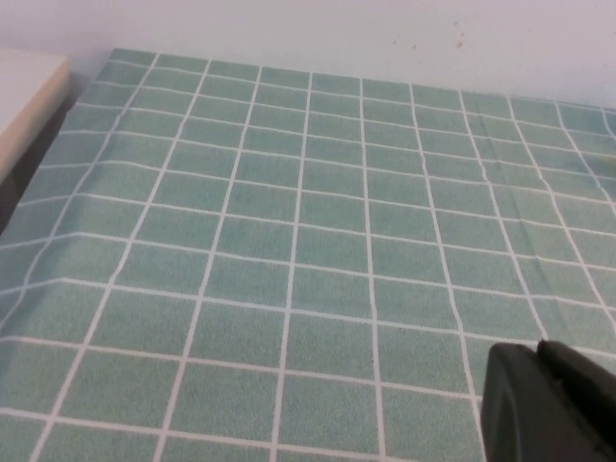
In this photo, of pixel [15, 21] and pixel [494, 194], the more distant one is pixel [15, 21].
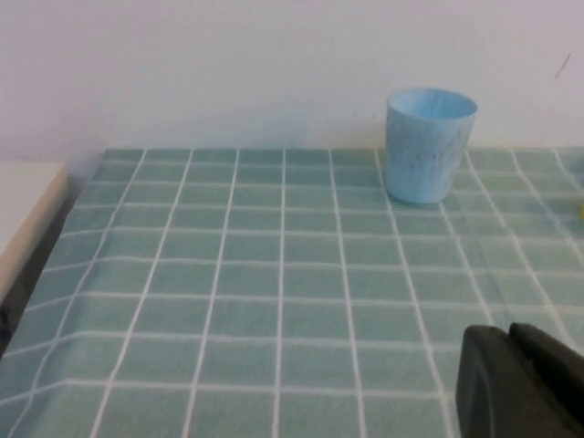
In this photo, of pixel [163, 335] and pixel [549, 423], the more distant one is pixel [163, 335].
